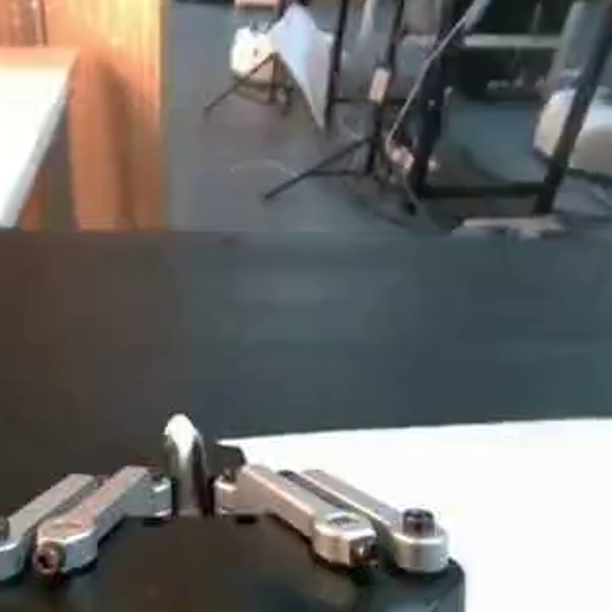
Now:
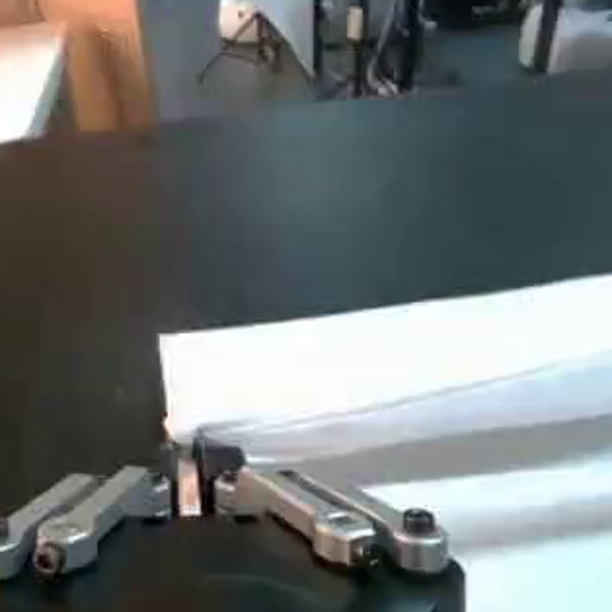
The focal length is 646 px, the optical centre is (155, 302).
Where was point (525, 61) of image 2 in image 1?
[543, 149]
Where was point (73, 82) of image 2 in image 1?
[73, 120]
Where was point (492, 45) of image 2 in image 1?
[505, 120]
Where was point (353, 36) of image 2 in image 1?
[376, 98]
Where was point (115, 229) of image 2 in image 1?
[107, 436]
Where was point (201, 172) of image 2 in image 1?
[241, 337]
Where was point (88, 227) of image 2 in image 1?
[64, 423]
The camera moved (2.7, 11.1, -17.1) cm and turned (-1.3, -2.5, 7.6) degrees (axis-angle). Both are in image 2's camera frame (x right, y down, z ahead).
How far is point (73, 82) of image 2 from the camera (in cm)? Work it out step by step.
In image 1: (73, 120)
Lens distortion: small
Corrected for the turn = (73, 120) rotated by (1.3, 2.5, -7.6) degrees = (77, 116)
Parallax in y = 116 − 82 = 34 px
Pixels from centre = 116 − 302 = -186 px
Depth = (focal length × move down − pixels from centre × move ahead) ÷ parallax = (646 × 11.1 − (-186) × (-17.1)) ÷ 34 = (7170.6 − 3180.6) ÷ 34 = 3990 ÷ 34 = 117.4 cm
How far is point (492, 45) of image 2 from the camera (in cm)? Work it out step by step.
In image 1: (505, 120)
Lens distortion: small
Corrected for the turn = (505, 120) rotated by (1.3, 2.5, -7.6) degrees = (516, 51)
Parallax in x = 516 − 492 = 24 px
Pixels from centre = 516 − 155 = 361 px
Depth = (focal length × move right − pixels from centre × move ahead) ÷ parallax = (646 × 2.7 − 361 × (-17.1)) ÷ 24 = (1744.2 − (-6173.1)) ÷ 24 = 7917.3 ÷ 24 = 329.9 cm
